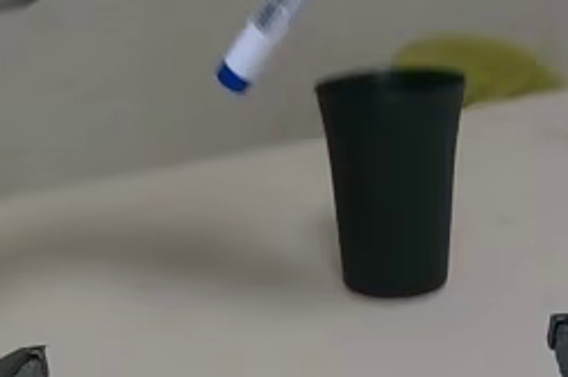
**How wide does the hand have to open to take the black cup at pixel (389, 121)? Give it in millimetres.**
roughly 67 millimetres

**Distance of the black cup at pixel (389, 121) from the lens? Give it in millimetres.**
roughly 477 millimetres

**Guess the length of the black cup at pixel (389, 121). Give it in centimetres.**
roughly 13.2 centimetres

